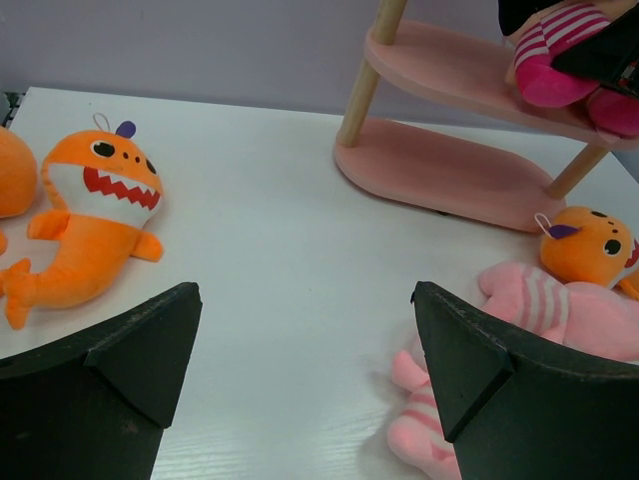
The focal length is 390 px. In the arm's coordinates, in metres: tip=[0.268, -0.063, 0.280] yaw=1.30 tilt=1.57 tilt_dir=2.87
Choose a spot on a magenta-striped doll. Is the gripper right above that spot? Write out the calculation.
Magenta-striped doll: pixel (542, 29)
Where the gripper would land: (258, 448)
Error right in the picture ≈ 0.246 m
Error up in the picture ≈ 0.353 m
Picture right, in the arm's axes = (cos(yaw), sin(yaw)) = (cos(1.30), sin(1.30)) = (0.267, 0.964)
Picture up, in the arm's axes = (-sin(yaw), cos(yaw)) = (-0.964, 0.267)
Move = error right × picture right + error up × picture up = 0.246 × (0.267, 0.964) + 0.353 × (-0.964, 0.267) = (-0.275, 0.331) m
Goal = tip + move = (0.268, -0.063) + (-0.275, 0.331) = (-0.007, 0.268) m
Distance to move = √((-0.275)² + 0.331²) = 0.430 m
Lined up (within 0.02 m)? 0.430 ≥ 0.02, so no
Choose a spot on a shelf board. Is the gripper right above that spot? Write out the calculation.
Shelf board: pixel (446, 67)
Where the gripper would land: (258, 448)
Error right in the picture ≈ 0.178 m
Error up in the picture ≈ 0.387 m
Picture right, in the arm's axes = (cos(yaw), sin(yaw)) = (cos(1.30), sin(1.30)) = (0.267, 0.964)
Picture up, in the arm's axes = (-sin(yaw), cos(yaw)) = (-0.964, 0.267)
Move = error right × picture right + error up × picture up = 0.178 × (0.267, 0.964) + 0.387 × (-0.964, 0.267) = (-0.326, 0.275) m
Goal = tip + move = (0.268, -0.063) + (-0.326, 0.275) = (-0.058, 0.212) m
Distance to move = √((-0.326)² + 0.275²) = 0.426 m
Lined up (within 0.02 m)? 0.426 ≥ 0.02, so no
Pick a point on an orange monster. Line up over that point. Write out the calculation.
Orange monster: pixel (103, 185)
Where the gripper would land: (258, 448)
Error right in the picture ≈ -0.187 m
Error up in the picture ≈ 0.220 m
Picture right, in the arm's axes = (cos(yaw), sin(yaw)) = (cos(1.30), sin(1.30)) = (0.267, 0.964)
Picture up, in the arm's axes = (-sin(yaw), cos(yaw)) = (-0.964, 0.267)
Move = error right × picture right + error up × picture up = -0.187 × (0.267, 0.964) + 0.220 × (-0.964, 0.267) = (-0.262, -0.122) m
Goal = tip + move = (0.268, -0.063) + (-0.262, -0.122) = (0.006, -0.185) m
Distance to move = √((-0.262)² + (-0.122)²) = 0.289 m
Lined up to begin with (within 0.02 m)? 0.289 ≥ 0.02, so no
